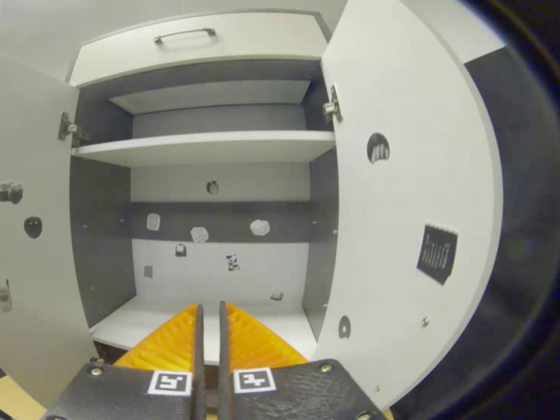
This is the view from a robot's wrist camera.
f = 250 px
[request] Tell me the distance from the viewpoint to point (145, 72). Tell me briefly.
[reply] Estimated at 11.3 inches.
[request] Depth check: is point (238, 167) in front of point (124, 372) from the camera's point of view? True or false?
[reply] false
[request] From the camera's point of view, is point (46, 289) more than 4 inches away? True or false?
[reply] true
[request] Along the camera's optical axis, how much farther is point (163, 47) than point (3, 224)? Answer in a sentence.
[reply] I'd say 5.2 inches.
